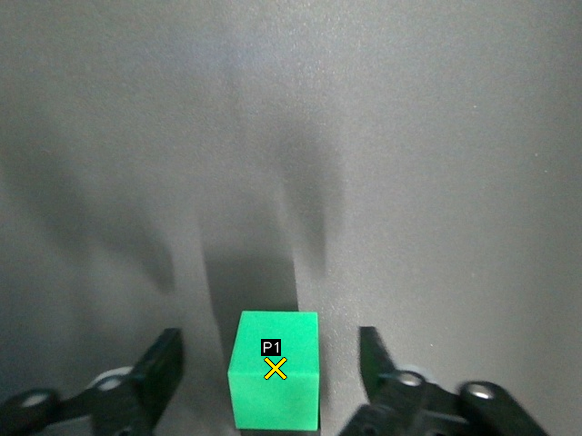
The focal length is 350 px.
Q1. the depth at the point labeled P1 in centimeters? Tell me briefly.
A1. The point labeled P1 is at a depth of 12.4 cm.

